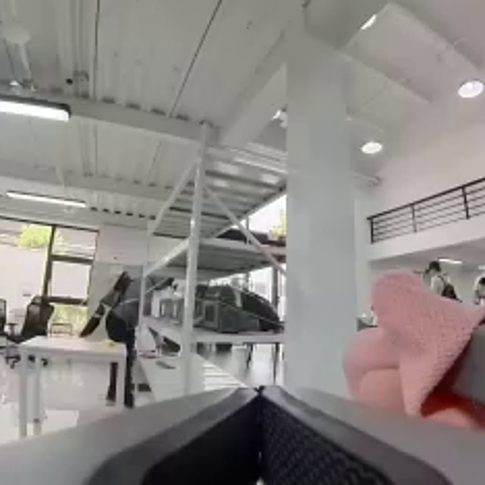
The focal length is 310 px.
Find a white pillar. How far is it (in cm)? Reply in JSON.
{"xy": [322, 204], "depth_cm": 135.9}
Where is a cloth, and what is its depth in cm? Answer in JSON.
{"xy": [413, 355], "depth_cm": 10.6}
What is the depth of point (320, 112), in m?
1.483
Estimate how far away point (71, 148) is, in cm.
333.4
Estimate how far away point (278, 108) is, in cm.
230.8
